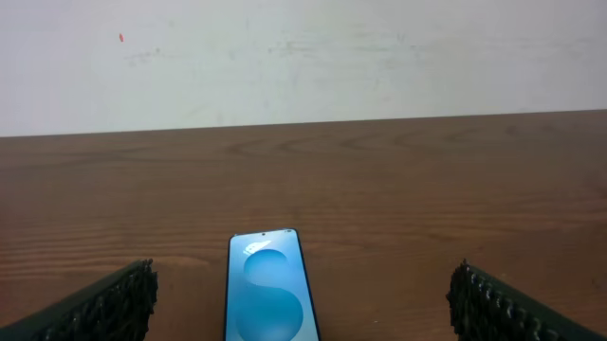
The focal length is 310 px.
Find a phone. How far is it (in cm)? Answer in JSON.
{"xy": [270, 315], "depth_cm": 25.2}
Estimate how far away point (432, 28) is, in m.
0.552
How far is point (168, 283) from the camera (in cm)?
28.8
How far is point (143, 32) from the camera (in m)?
0.495
